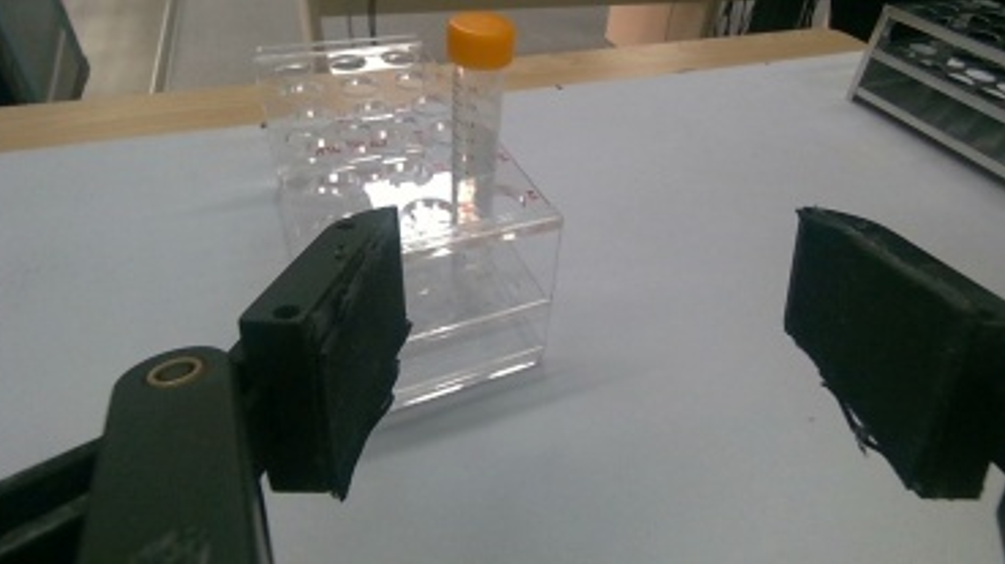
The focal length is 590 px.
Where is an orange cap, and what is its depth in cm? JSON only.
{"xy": [483, 34], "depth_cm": 17.5}
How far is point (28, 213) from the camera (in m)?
0.276
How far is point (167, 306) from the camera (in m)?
0.240
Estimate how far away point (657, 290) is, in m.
0.273
